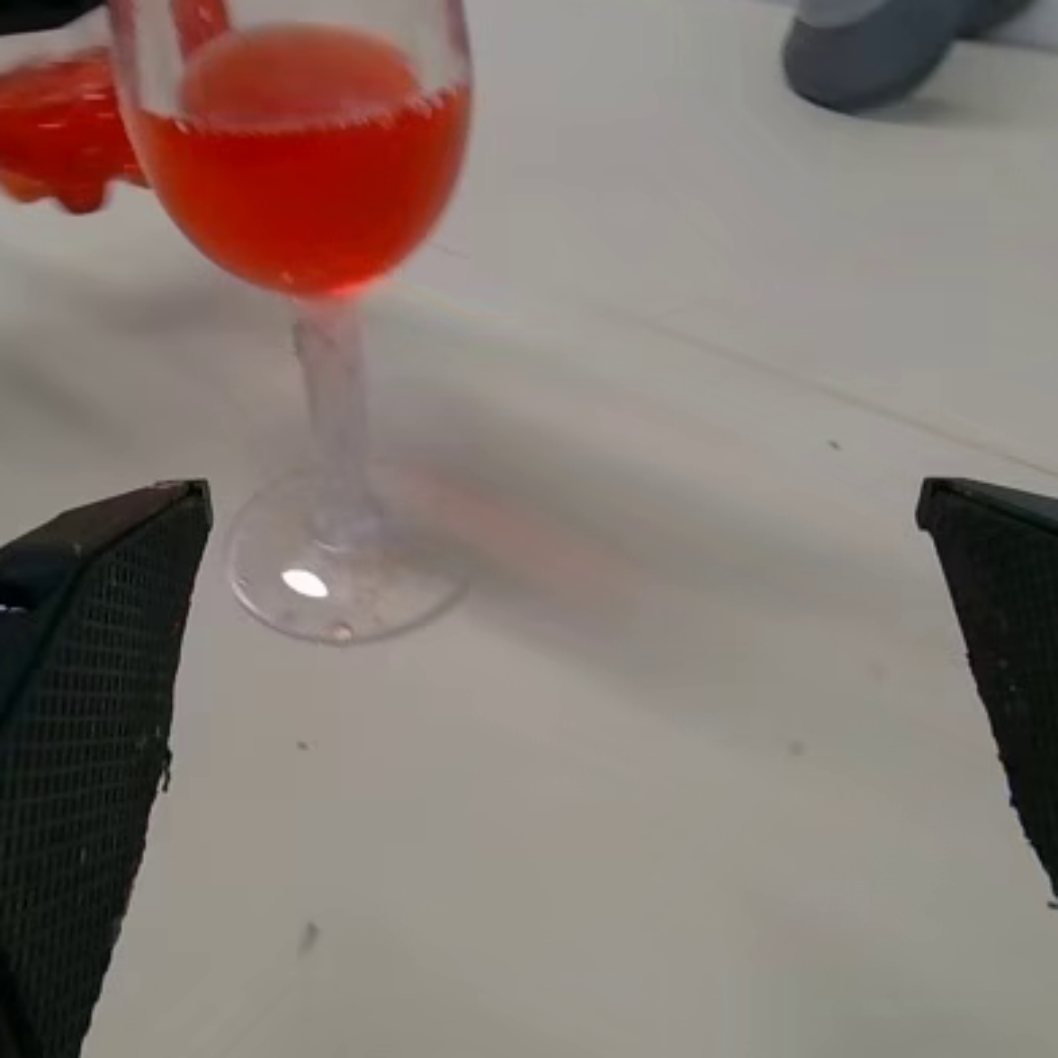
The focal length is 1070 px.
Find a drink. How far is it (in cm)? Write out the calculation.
Pixel: (303, 165)
Edge pixels: (182, 90), (432, 222)
Size in the image = √((432 − 182)² + (222 − 90)²) = 283 px
True size ≈ 5.2 cm
Distance from the camera = focal length × true size ÷ size in the image = 1070 × 5.2 ÷ 283 = 19.7 cm
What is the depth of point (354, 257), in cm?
20.3
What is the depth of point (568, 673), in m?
0.263
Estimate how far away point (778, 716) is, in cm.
24.8
